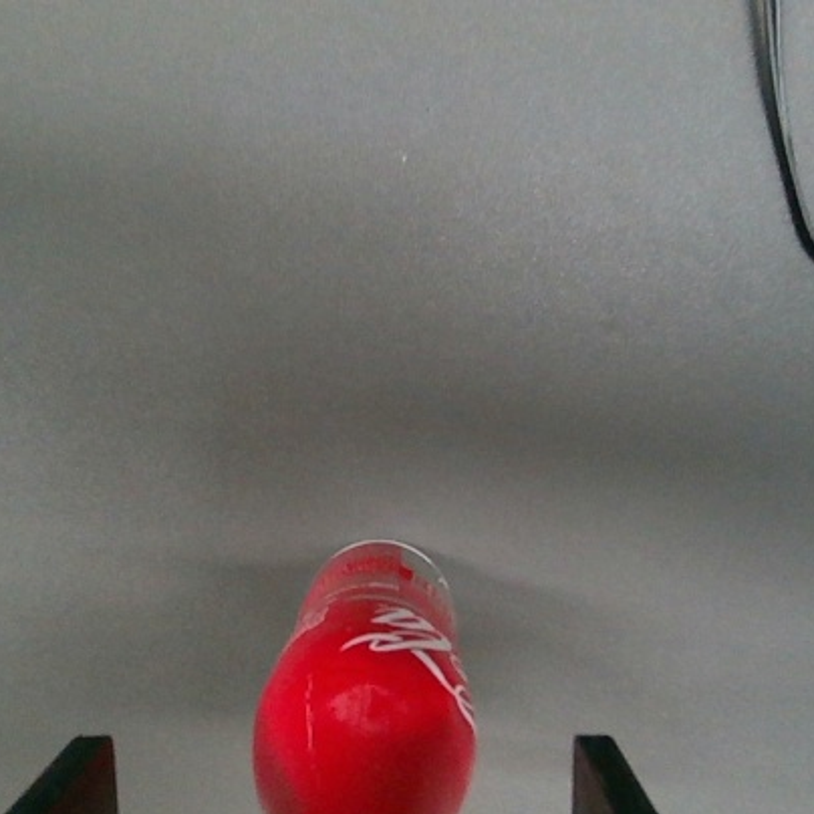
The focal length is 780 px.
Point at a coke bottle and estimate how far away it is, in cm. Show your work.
Location: (363, 726)
Endpoints: (254, 752), (471, 759)
Span in pixels = sqrt((471 - 254)^2 + (759 - 752)^2) = 217 px
Actual span: about 4.3 cm
Depth = focal length * actual span / span in pixels = 780 * 4.3 / 217 = 15.5 cm
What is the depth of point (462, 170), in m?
0.27
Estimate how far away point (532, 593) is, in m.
0.28
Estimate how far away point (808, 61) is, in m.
0.26
